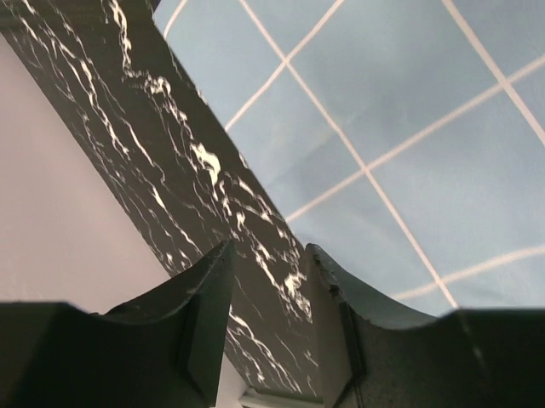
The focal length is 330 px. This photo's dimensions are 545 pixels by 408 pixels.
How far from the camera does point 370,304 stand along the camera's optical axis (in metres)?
0.079

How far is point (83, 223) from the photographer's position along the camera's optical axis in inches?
19.69

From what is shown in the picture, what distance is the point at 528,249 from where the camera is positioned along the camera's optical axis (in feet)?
0.567

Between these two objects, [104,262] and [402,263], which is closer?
[402,263]

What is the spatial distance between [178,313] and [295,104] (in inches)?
7.14

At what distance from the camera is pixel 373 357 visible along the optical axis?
5.3 cm

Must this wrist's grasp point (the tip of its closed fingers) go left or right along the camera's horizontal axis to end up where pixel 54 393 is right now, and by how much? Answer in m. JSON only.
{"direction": "left", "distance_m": 0.020}

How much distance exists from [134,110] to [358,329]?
35.0cm

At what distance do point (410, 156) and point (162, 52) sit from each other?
0.719ft

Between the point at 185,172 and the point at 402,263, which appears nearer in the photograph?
the point at 402,263

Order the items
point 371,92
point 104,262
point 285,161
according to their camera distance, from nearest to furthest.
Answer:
1. point 371,92
2. point 285,161
3. point 104,262

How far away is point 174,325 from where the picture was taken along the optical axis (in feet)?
0.190

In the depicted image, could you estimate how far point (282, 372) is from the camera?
416 mm

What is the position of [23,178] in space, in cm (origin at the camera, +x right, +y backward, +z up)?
(-35.9, -47.1, 4.2)

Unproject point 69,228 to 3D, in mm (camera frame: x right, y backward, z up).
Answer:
(-303, -487, -31)

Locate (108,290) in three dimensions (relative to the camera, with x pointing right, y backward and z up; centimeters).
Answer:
(-24.8, -49.4, -12.5)

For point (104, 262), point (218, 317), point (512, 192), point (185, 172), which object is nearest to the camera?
point (218, 317)

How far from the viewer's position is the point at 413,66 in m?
0.167

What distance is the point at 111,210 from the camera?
20.34 inches

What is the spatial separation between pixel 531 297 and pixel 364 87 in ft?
0.493

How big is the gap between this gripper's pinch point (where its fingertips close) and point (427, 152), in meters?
0.105

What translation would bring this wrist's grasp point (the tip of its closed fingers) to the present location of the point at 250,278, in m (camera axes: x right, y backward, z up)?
(-0.023, -0.209, -0.058)

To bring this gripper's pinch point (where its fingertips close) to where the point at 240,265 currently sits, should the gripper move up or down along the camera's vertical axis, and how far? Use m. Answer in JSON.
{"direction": "down", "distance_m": 0.044}

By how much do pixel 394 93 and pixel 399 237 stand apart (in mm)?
92

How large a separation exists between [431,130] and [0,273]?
0.521 meters

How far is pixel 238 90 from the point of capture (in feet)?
0.806
